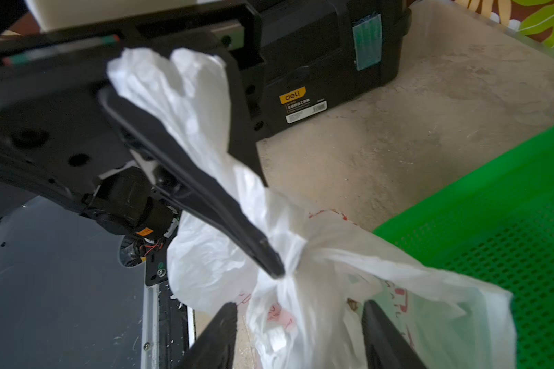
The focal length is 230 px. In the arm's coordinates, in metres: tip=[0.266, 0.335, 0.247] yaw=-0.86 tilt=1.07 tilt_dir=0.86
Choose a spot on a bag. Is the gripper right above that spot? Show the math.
Bag: at (167, 91)
Spot straight below the gripper: (299, 314)
Offset right in the picture ~ -0.020 m
Offset up in the picture ~ 0.046 m
Picture right, in the arm's axes = (cos(yaw), sin(yaw)) = (cos(-0.86), sin(-0.86)) = (0.652, -0.758)
Picture up, in the arm's axes = (-sin(yaw), cos(yaw)) = (0.758, 0.652)
Move = offset right * picture right + offset up * picture up = -0.020 * (0.652, -0.758) + 0.046 * (0.758, 0.652) = (0.022, 0.045) m
Goal = tip + move = (0.266, 0.335) + (0.022, 0.045) = (0.288, 0.380) m
Distance to move = sqrt(0.022**2 + 0.045**2) = 0.050 m
Lined up (within 0.02 m)? 0.050 >= 0.02, so no
